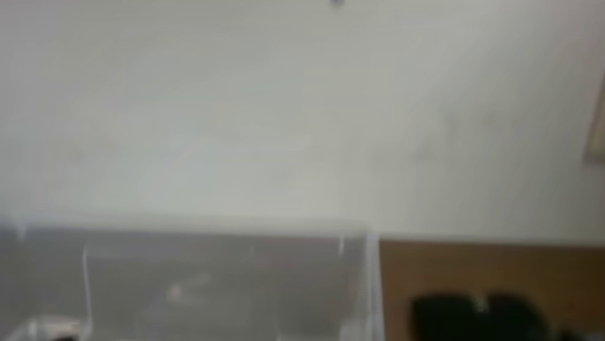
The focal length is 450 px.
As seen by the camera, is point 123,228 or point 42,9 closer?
point 123,228

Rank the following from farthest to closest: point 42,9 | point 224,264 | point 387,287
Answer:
point 42,9 > point 387,287 > point 224,264

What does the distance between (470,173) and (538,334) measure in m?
0.277

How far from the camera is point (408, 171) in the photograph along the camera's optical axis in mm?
651

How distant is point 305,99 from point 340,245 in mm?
270

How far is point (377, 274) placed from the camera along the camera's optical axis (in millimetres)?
351

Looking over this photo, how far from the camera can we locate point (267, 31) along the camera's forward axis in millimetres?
602

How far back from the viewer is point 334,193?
67.2cm

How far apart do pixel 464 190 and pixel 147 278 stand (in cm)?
44.7

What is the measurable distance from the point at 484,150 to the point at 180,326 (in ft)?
1.495

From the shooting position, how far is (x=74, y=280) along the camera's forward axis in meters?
0.461

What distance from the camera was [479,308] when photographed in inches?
17.80

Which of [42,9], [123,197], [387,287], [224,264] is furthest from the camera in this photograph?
[123,197]

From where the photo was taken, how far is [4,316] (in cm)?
45.6

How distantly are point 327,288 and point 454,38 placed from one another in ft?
1.187

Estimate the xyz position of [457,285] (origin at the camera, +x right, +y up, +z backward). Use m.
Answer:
(0.197, -0.147, -0.569)

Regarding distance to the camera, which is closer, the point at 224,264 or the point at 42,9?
the point at 224,264

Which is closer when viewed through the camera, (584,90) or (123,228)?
(123,228)

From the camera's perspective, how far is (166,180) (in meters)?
0.687

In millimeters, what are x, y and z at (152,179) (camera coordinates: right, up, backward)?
(-227, -14, -688)

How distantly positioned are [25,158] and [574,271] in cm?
81.2

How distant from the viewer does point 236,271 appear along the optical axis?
439 mm

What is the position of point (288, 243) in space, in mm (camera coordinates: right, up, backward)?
(-13, -69, -424)
